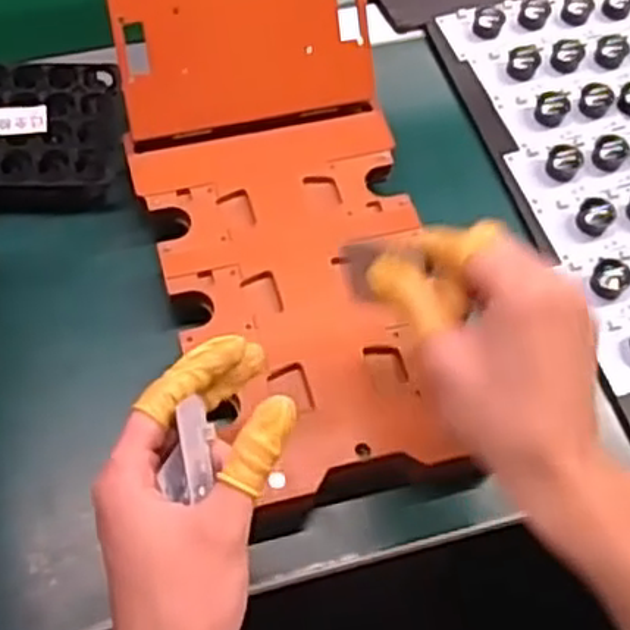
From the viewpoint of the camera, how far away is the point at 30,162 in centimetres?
54.9

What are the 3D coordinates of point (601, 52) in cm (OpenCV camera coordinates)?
(20.6, -19.0, 65.8)

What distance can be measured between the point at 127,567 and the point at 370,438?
165 millimetres

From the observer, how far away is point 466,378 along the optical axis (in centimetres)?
42.2

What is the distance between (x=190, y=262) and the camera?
528mm

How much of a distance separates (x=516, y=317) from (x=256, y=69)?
0.244 metres

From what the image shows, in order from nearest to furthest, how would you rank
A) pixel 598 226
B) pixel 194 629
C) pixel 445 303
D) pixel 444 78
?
pixel 194 629, pixel 445 303, pixel 598 226, pixel 444 78

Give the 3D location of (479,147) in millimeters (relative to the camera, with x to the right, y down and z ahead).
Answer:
(113, -116, 629)

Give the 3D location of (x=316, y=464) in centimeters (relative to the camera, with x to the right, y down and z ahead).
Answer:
(0.0, 7.7, 48.3)

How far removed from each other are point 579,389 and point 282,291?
0.182 meters

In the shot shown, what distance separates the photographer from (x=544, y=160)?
61.3cm

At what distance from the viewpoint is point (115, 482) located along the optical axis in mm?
379

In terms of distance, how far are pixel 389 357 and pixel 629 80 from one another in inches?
11.62

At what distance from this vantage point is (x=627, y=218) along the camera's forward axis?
59.5 cm

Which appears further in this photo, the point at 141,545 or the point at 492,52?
the point at 492,52

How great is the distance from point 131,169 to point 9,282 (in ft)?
0.335

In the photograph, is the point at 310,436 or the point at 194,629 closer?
the point at 194,629

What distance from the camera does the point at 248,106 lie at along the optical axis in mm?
561

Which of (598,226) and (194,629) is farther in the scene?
(598,226)

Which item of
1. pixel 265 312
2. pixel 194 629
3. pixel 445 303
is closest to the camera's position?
pixel 194 629

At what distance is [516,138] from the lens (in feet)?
2.057

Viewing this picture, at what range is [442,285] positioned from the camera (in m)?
0.450

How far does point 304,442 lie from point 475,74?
0.315 metres
